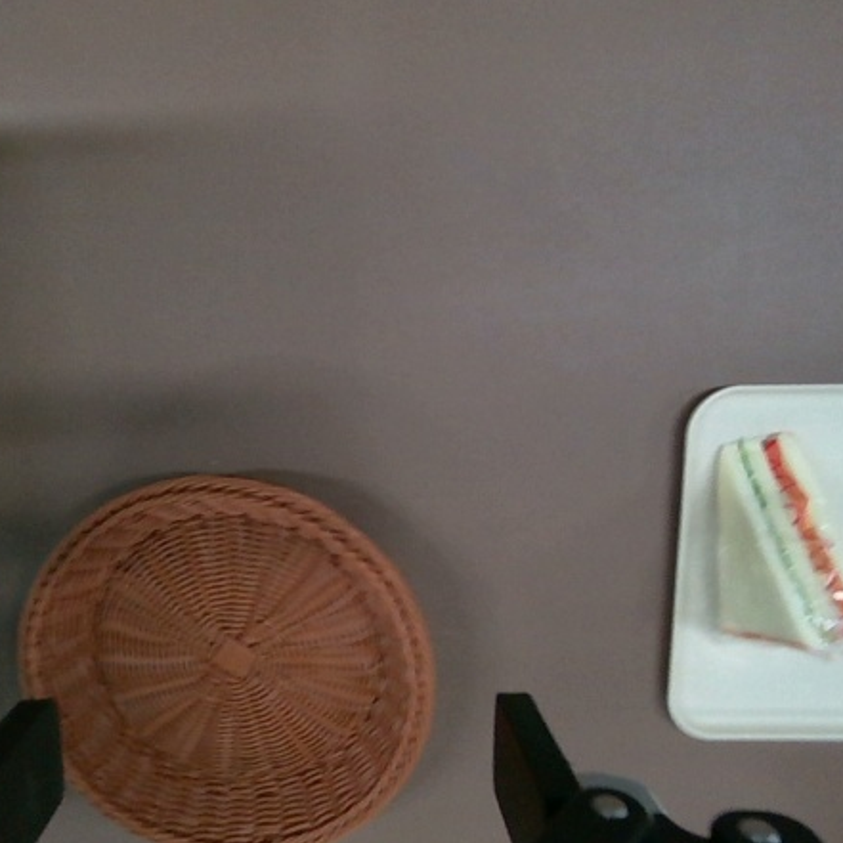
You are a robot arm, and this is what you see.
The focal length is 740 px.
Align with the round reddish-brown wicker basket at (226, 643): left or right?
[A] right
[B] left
[B] left
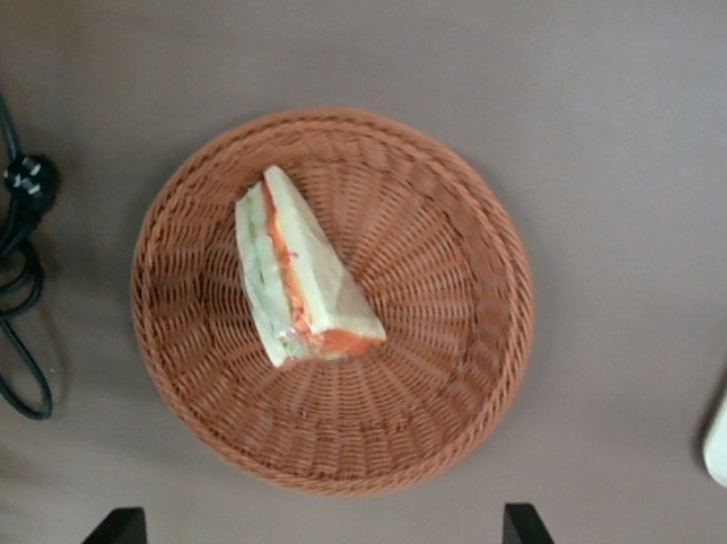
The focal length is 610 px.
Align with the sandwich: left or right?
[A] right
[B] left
[B] left
